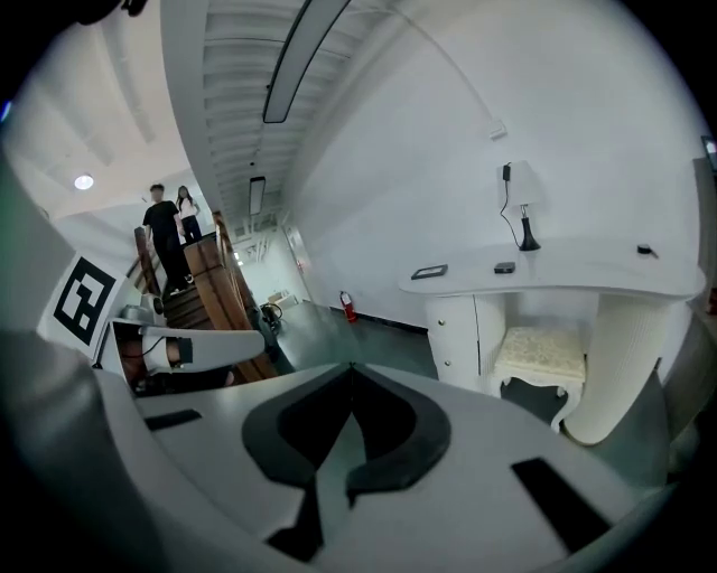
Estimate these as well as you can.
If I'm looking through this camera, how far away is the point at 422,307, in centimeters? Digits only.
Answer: 140.2
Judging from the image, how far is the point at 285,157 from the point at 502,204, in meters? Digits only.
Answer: 2.685
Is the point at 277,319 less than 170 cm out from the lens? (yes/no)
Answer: no
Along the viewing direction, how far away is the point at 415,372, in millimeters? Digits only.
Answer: 1148
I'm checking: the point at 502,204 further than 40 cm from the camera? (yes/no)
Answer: yes
